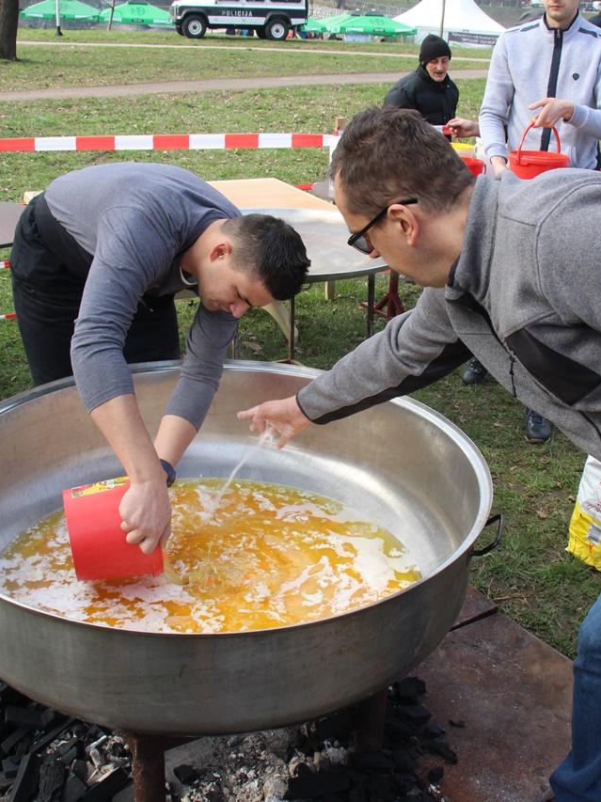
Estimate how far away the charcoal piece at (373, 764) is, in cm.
236.9
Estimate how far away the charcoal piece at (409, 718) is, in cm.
259.8
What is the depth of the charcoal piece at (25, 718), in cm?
242.6
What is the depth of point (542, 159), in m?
3.836
